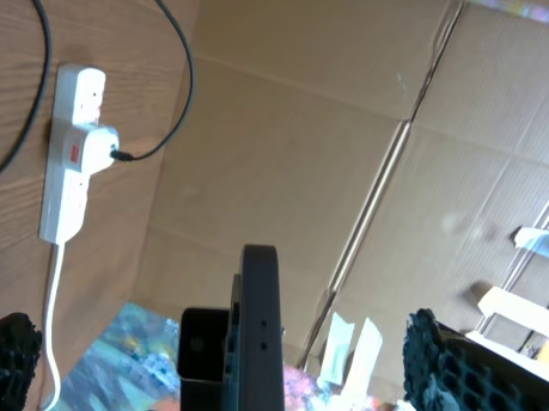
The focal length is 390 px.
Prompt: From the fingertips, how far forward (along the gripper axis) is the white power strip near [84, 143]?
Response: Approx. 30.3 cm

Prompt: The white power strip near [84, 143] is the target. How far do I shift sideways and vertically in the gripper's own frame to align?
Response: Left 14.4 cm; down 5.2 cm

